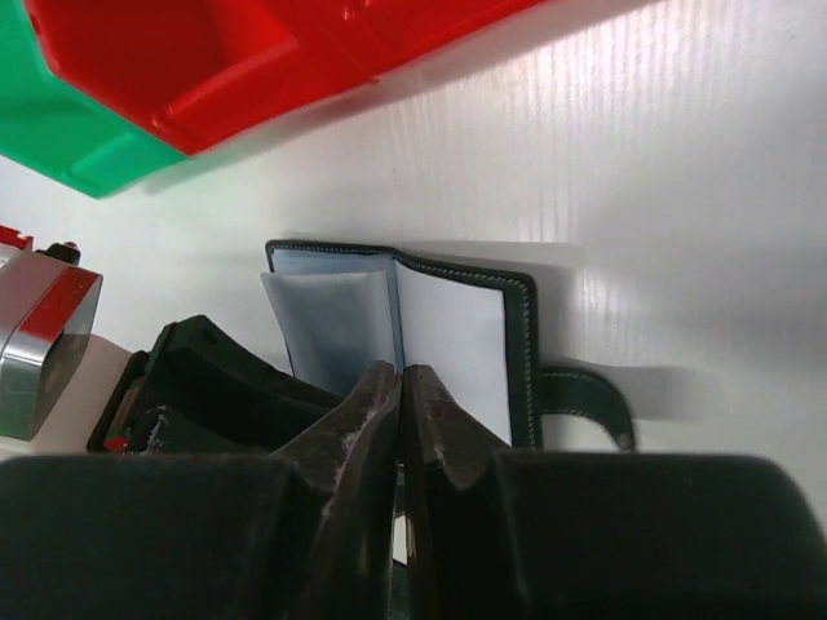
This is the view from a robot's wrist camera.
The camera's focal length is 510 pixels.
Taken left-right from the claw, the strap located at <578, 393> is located 2.5 inches to the right.
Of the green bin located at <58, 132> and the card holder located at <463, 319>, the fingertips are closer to the card holder.
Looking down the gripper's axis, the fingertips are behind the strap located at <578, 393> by 0.8 inches.
